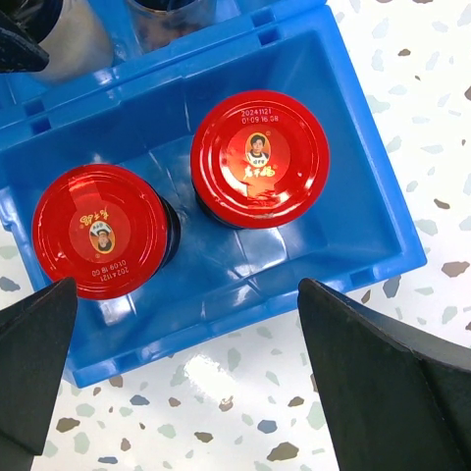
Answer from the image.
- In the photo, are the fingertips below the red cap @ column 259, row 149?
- yes
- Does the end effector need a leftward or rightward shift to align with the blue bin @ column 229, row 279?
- right
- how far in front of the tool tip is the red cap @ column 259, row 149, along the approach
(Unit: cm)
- 6.7 centimeters
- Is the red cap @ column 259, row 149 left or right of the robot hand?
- right
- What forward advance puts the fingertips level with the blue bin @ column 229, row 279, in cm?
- 9.7 centimeters
